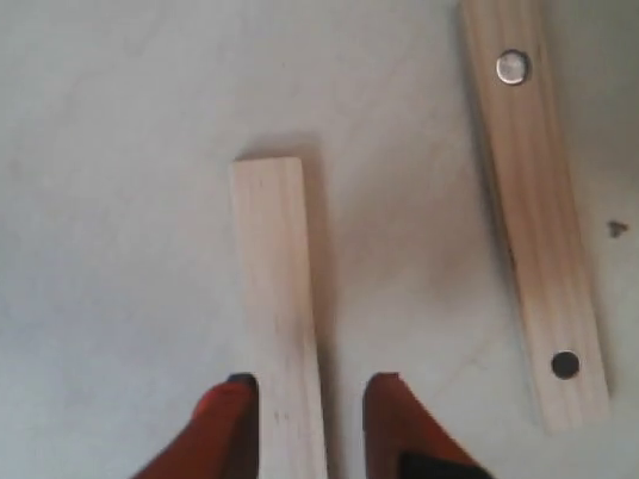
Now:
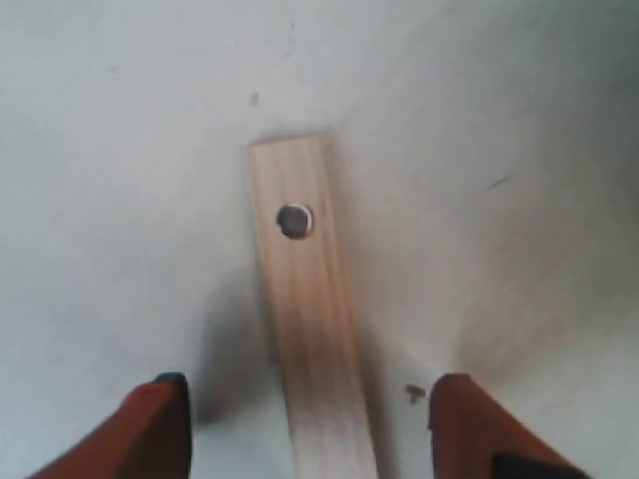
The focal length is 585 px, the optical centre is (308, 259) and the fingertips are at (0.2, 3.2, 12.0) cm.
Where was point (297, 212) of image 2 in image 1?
[515, 57]
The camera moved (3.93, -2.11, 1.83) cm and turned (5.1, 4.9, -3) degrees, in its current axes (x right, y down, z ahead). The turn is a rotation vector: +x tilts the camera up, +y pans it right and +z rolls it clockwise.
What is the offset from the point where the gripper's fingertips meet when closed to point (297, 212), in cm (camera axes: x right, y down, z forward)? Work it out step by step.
Same point in image 1: (515, 57)
Lens distortion: small
Corrected for the turn = (515, 57) rotated by (-5.1, -4.9, 3) degrees = (464, 127)
Parallax in x = 464 − 297 = 167 px
Pixels from centre = 464 − 308 = 156 px
Depth = (focal length × move right − pixels from centre × move ahead) / parallax = (585 × 3.93 − 156 × 1.83) / 167 = (2299.05 − 285.48) / 167 = 2013.57 / 167 = 12.1 cm
Right of the camera = (x − centre x) × depth / focal length = (297 − 308) × 12.1 / 585 = -0.2 cm
Down from the camera = (y − centre y) × depth / focal length = (212 − 259) × 12.1 / 585 = -1.0 cm
From the fingertips = (right, down, depth) − fingertips = (-0.2, -1.0, 12.1) − (0.2, 3.2, 12.0) = (-0.4, -4.2, 0.1) cm
Would the fingertips close on that exact spot? no
